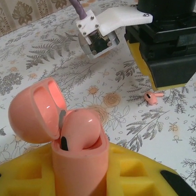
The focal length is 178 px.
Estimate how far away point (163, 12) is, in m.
0.17
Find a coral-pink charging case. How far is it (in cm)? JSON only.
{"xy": [77, 155], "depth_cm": 5.7}
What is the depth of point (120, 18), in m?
0.18
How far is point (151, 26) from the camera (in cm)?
17.2
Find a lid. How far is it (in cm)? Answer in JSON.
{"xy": [34, 111], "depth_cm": 5.7}
